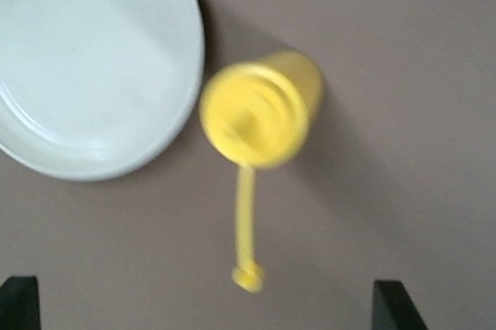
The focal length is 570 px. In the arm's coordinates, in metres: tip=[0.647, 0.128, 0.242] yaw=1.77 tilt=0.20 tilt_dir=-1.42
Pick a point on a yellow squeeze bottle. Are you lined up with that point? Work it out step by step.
Yellow squeeze bottle: at (260, 104)
Going straight down, the gripper lands at: (299, 134)
Error right in the image: about -0.002 m
Error up in the image: about 0.041 m
Image right, in the arm's axes = (cos(yaw), sin(yaw)) = (cos(1.77), sin(1.77)) = (-0.198, 0.980)
Image up, in the arm's axes = (-sin(yaw), cos(yaw)) = (-0.980, -0.198)
Move = error right * image right + error up * image up = -0.002 * (-0.198, 0.980) + 0.041 * (-0.980, -0.198) = (-0.040, -0.010) m
Goal = tip + move = (0.647, 0.128) + (-0.040, -0.010) = (0.607, 0.118) m
Distance to move = sqrt((-0.040)^2 + (-0.010)^2) = 0.041 m
Lined up (within 0.02 m)? 0.041 >= 0.02, so no
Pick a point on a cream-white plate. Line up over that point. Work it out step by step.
Cream-white plate: at (74, 24)
Going straight down, the gripper lands at: (299, 134)
Error right in the image: about -0.166 m
Error up in the image: about 0.078 m
Image right, in the arm's axes = (cos(yaw), sin(yaw)) = (cos(1.77), sin(1.77)) = (-0.198, 0.980)
Image up, in the arm's axes = (-sin(yaw), cos(yaw)) = (-0.980, -0.198)
Move = error right * image right + error up * image up = -0.166 * (-0.198, 0.980) + 0.078 * (-0.980, -0.198) = (-0.044, -0.178) m
Goal = tip + move = (0.647, 0.128) + (-0.044, -0.178) = (0.603, -0.050) m
Distance to move = sqrt((-0.044)^2 + (-0.178)^2) = 0.183 m
Lined up before the move (within 0.02 m)? 0.183 >= 0.02, so no
